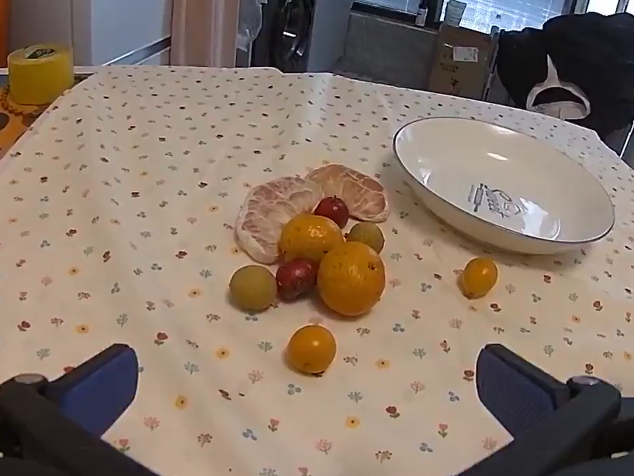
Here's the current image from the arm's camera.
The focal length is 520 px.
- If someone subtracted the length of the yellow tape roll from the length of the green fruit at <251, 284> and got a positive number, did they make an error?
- Yes.
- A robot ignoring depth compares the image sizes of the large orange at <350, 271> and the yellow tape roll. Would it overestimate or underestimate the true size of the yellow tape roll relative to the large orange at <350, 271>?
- Underestimate.
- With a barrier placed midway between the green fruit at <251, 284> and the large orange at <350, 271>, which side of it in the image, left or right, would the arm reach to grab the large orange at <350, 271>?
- Right.
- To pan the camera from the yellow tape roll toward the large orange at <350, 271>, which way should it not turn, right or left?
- Left.
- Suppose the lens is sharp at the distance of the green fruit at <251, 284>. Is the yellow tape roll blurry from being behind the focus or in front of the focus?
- Behind the focus.
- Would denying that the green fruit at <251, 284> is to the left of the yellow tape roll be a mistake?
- No.
